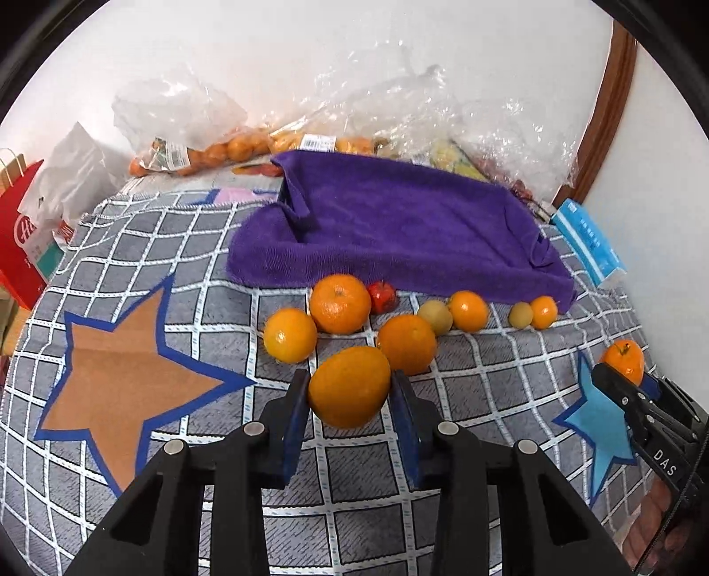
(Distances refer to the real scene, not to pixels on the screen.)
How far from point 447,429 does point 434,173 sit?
36.1 cm

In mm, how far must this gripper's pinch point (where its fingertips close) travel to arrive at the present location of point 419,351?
57

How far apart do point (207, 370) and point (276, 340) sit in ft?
0.169

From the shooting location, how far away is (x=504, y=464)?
0.059 metres

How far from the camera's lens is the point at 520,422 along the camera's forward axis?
163mm

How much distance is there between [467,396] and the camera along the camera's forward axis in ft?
0.568

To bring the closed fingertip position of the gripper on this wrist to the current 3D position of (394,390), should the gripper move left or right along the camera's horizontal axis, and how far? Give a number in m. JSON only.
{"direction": "right", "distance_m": 0.018}

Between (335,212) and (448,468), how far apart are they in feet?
0.861

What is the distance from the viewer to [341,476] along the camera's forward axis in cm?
12.7

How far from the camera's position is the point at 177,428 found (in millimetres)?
127

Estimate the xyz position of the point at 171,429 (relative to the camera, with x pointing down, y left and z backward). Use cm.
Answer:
(7.2, 10.6, -12.5)

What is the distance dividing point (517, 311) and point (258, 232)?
0.234 meters

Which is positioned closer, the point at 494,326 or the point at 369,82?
the point at 494,326

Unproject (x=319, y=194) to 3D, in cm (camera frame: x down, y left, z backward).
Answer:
(-13.1, 3.5, -29.5)

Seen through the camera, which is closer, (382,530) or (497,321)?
(382,530)

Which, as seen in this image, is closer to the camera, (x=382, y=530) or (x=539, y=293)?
(x=382, y=530)

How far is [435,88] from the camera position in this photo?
0.332 m

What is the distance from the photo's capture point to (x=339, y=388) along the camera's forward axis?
3.89 inches

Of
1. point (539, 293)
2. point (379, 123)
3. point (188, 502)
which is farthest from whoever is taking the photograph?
point (379, 123)

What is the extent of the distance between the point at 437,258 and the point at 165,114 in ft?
1.059

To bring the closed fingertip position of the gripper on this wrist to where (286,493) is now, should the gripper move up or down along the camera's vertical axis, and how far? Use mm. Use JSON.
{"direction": "down", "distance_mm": 63}

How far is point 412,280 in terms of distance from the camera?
215 mm

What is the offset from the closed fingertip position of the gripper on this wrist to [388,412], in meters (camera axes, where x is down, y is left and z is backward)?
(0.029, -0.024, -0.027)

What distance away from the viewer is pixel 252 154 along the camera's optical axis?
363 millimetres

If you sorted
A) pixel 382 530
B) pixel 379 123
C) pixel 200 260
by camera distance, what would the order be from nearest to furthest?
pixel 382 530 → pixel 200 260 → pixel 379 123

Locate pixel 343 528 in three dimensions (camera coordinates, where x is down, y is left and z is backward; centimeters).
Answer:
(11.5, 0.4, -10.8)

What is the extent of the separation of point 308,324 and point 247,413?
0.065 metres
